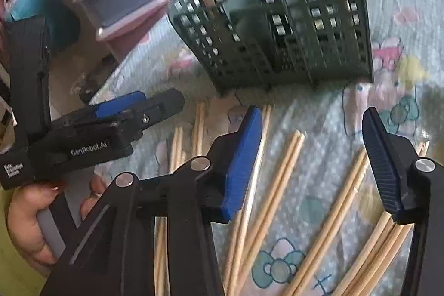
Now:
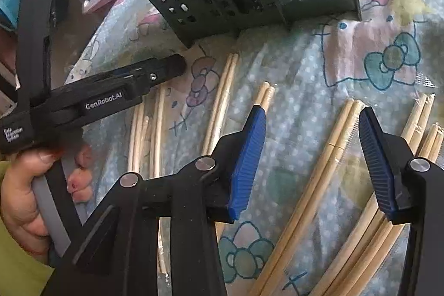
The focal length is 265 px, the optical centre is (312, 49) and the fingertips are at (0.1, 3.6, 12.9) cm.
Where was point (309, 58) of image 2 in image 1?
[333, 113]
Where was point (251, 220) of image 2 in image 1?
[286, 236]
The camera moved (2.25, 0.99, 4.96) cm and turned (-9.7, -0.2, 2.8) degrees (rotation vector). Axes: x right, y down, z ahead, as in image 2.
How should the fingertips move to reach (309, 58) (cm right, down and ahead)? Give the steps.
Same point in image 1: (333, 113)
Lens distortion: small
Without the rotation = (333, 113) rotated by (9.7, 0.2, -2.8) degrees = (335, 66)
Shift in x = 335 - 309 = 26 px
Pixels from centre = 335 - 312 = 23 px
Depth = (focal length · move right - pixels from centre · move ahead) / shift = (265 · 2.25 - 23 · 4.96) / 26 = (596.25 - 114.08) / 26 = 482.17 / 26 = 18.5 cm
Right of the camera = (x - centre x) · depth / focal length = (309 - 312) · 18.5 / 265 = -0.2 cm
Down from the camera = (y - centre y) · depth / focal length = (58 - 49) · 18.5 / 265 = 0.6 cm
From the fingertips = (right, down, depth) - fingertips = (-0.2, 0.6, 18.5) - (0.1, 3.6, 12.9) = (-0.3, -3.0, 5.6) cm
Between the fingers? no
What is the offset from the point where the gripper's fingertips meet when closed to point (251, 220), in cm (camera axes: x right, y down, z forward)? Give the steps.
Same point in image 1: (286, 236)
Lens distortion: too large to triangulate
Estimated depth ≈ 12.4 cm
Right of the camera ≈ -3.4 cm
Down from the camera ≈ 9.7 cm
From the fingertips = (right, down, depth) - fingertips = (-3.4, 9.7, 12.4) - (0.1, 3.6, 12.9) = (-3.5, 6.1, -0.5) cm
Between the fingers? no
